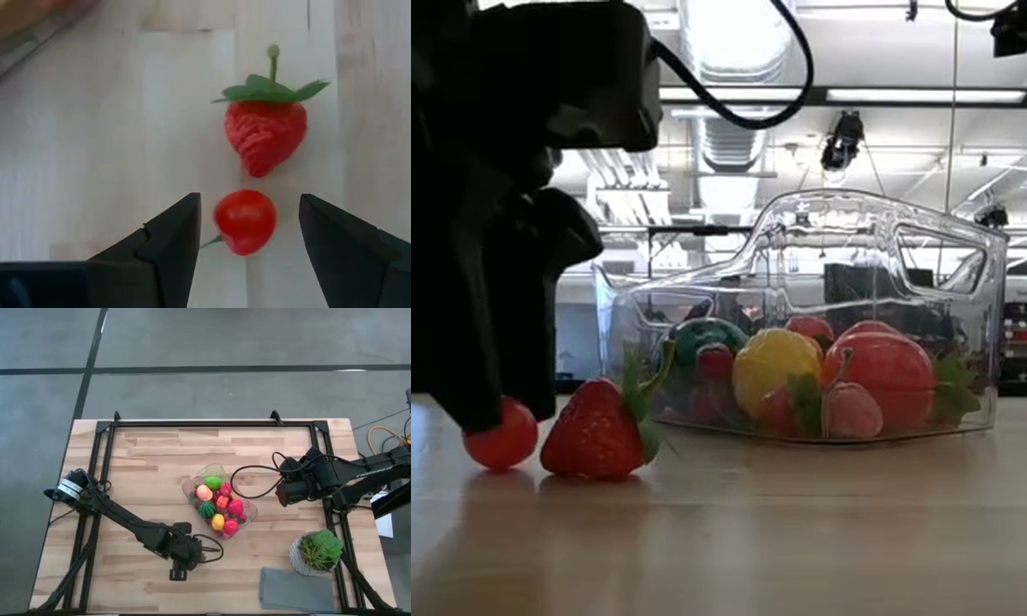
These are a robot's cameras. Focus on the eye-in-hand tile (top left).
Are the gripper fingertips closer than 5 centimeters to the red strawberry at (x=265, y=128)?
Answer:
yes
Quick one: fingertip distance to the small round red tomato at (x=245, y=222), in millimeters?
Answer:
7 millimeters, roughly.
